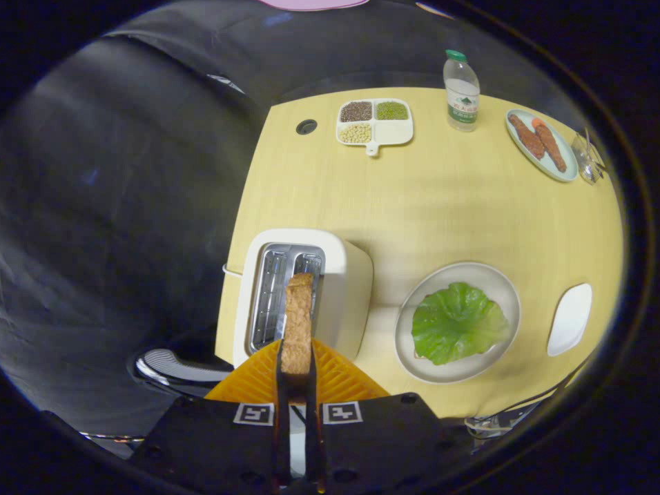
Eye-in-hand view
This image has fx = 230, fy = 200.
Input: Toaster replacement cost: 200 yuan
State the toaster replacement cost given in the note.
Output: The toaster replacement cost is 200 yuan.
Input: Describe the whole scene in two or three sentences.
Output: A gripper holds a slice of bread near a white toaster on a light wooden table. Around the table are a plate with a green leaf, a divided dish of beans or grains, a bottle and another plate of food. Dark fabric surrounds the table.
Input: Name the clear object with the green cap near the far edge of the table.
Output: A plastic bottle
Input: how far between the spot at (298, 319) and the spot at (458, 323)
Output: about 10.7 inches
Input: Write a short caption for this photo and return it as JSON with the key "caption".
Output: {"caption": "A gripper holding a slice of bread beside a toaster on a table of food"}
